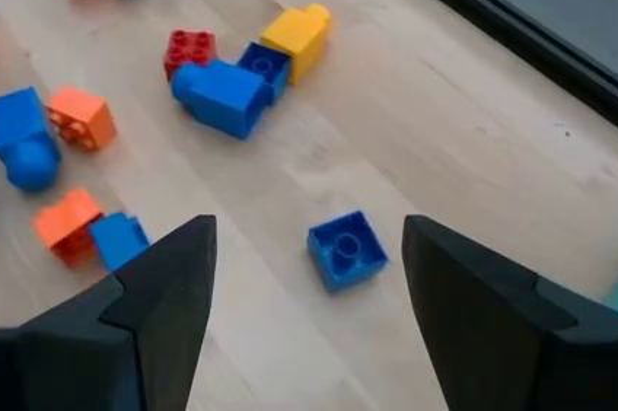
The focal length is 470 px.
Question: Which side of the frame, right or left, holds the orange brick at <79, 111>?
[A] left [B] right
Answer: [A] left

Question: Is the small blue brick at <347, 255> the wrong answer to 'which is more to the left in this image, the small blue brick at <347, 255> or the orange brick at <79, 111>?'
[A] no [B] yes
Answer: [B] yes

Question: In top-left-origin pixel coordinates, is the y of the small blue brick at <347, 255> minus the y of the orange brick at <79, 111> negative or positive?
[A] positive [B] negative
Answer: [A] positive

